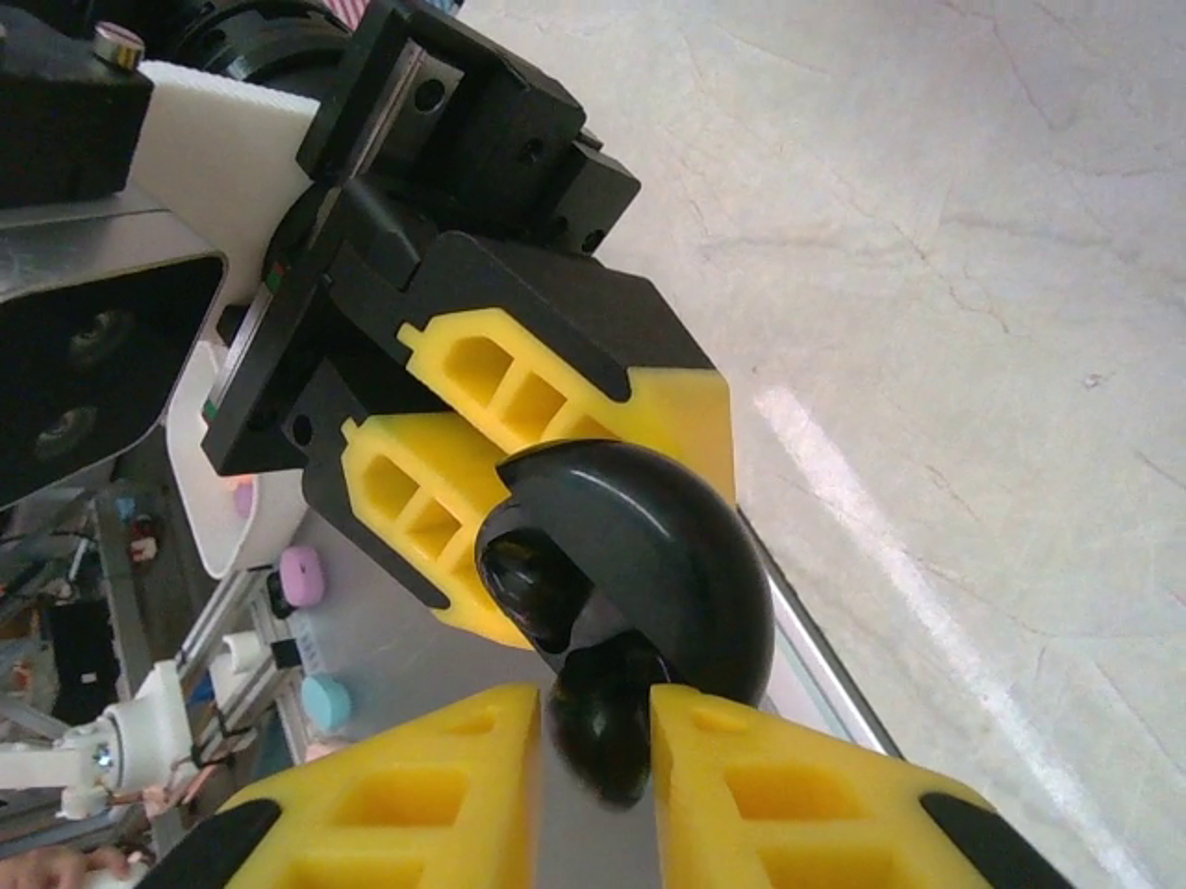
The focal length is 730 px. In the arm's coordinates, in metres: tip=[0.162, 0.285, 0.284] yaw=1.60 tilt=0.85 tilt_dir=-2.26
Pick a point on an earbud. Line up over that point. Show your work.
Earbud: at (606, 726)
Where the gripper would land: (600, 719)
Gap right in the image ≈ 0.000 m
Gap up in the image ≈ -0.001 m
Image right, in the arm's axes = (cos(yaw), sin(yaw)) = (cos(1.60), sin(1.60)) = (-0.029, 1.000)
Image up, in the arm's axes = (-sin(yaw), cos(yaw)) = (-1.000, -0.029)
Move = gap right × image right + gap up × image up = 0.000 × (-0.029, 1.000) + (-0.001) × (-1.000, -0.029) = (0.001, 0.000) m
New position = tip + move = (0.162, 0.285) + (0.001, 0.000) = (0.163, 0.285) m
Distance to move = √(0.001² + 0.000²) = 0.001 m
Lined up before the move (within 0.02 m)? 0.001 < 0.02, so yes
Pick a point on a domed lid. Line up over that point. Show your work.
Domed lid: at (649, 556)
Where the gripper would land: (600, 719)
Gap right in the image ≈ 0.010 m
Gap up in the image ≈ 0.022 m
Image right, in the arm's axes = (cos(yaw), sin(yaw)) = (cos(1.60), sin(1.60)) = (-0.029, 1.000)
Image up, in the arm's axes = (-sin(yaw), cos(yaw)) = (-1.000, -0.029)
Move = gap right × image right + gap up × image up = 0.010 × (-0.029, 1.000) + 0.022 × (-1.000, -0.029) = (-0.022, 0.009) m
New position = tip + move = (0.162, 0.285) + (-0.022, 0.009) = (0.140, 0.294) m
Distance to move = √((-0.022)² + 0.009²) = 0.024 m
Lined up before the move (within 0.02 m)? 0.024 ≥ 0.02, so no
